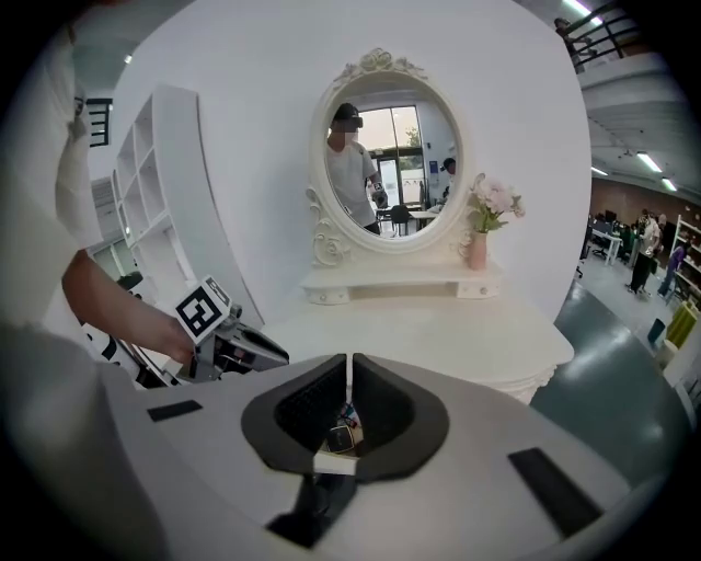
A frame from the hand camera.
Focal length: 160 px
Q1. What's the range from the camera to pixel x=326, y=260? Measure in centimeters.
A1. 65.6 cm from the camera.

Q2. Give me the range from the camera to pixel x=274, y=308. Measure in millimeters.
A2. Maybe 904 mm.

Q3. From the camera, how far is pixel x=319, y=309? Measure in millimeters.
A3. The camera is 601 mm from pixel x=319, y=309.

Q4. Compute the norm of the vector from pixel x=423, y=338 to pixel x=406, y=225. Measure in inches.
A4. It's about 15.4 in.

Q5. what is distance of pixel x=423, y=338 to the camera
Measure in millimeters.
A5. 419 mm or so.

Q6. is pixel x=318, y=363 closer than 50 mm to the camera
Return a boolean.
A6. false

